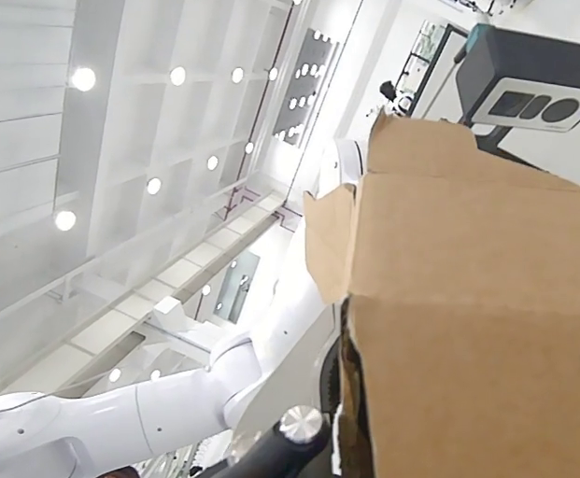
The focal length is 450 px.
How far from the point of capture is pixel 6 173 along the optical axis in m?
4.457

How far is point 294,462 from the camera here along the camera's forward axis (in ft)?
0.250

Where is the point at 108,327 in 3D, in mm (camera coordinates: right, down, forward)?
(-2084, 1008, 5484)

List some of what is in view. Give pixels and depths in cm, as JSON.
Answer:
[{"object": "black linkage", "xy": [257, 476], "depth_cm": 7.4}]

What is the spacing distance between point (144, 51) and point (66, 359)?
3.334 metres

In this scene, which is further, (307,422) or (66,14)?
(66,14)

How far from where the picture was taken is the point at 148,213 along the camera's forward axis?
609.8cm

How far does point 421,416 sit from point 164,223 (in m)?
6.455

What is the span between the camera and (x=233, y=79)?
6336mm

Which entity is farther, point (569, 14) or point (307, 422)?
point (569, 14)

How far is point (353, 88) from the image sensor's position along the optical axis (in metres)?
5.978

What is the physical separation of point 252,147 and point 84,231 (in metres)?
2.671

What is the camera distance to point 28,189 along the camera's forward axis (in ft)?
15.470

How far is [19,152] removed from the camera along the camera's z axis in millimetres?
4496

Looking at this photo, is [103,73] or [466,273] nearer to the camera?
[466,273]

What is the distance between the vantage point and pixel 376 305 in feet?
0.231

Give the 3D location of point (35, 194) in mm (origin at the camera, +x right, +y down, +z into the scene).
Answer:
(-2440, -424, 4801)

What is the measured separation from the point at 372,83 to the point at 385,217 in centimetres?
612.7
